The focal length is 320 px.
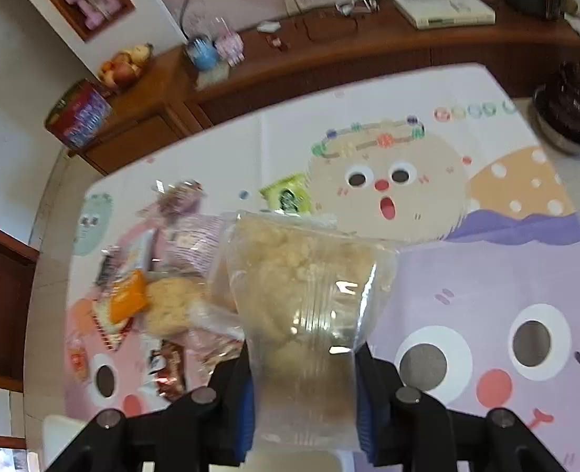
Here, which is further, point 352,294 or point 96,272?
point 96,272

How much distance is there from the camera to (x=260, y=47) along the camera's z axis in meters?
1.056

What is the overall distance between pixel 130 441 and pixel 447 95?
0.423 metres

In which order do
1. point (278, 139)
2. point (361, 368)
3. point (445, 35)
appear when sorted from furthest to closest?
point (445, 35)
point (278, 139)
point (361, 368)

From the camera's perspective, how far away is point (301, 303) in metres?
0.102

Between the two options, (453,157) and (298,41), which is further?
(298,41)

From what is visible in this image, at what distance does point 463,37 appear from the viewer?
803 mm

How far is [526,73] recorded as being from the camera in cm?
89.1

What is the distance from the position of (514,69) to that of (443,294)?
118.9 cm

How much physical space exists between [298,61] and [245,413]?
106.1 centimetres

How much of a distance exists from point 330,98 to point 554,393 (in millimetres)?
410

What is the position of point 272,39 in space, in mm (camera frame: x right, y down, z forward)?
(-75, -746, 1057)

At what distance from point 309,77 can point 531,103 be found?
0.970m

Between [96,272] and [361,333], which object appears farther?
[96,272]

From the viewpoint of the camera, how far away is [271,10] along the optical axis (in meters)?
1.102

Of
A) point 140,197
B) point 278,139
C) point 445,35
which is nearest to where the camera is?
point 278,139

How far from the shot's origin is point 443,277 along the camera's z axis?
0.254m

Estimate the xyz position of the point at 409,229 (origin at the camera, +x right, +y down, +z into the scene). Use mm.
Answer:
(110, -6, 282)

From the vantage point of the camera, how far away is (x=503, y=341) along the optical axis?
0.698ft

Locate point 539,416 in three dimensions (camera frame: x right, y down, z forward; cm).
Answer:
(20.5, 14.7, 17.3)

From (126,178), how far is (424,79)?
456mm

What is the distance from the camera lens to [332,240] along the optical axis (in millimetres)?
111

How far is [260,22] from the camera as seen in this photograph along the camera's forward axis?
1.153 meters
